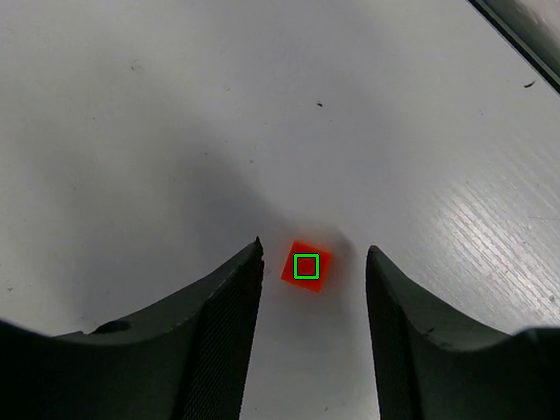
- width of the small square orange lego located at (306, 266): 1.7 centimetres
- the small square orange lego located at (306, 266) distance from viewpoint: 16.0 centimetres
